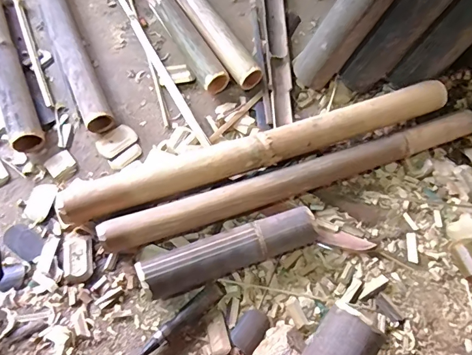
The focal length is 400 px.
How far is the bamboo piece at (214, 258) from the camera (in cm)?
59.0
